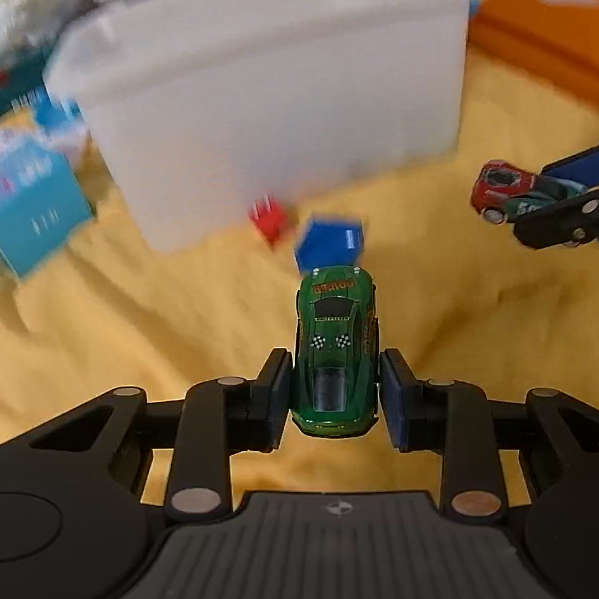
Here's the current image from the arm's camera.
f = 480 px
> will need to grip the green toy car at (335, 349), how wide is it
2.5 centimetres
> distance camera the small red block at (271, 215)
28.8 centimetres
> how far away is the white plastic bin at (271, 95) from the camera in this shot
25.5 centimetres
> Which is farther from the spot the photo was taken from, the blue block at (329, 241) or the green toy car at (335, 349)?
the blue block
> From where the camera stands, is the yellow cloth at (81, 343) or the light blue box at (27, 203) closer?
the yellow cloth
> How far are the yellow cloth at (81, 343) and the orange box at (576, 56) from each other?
46.0 centimetres
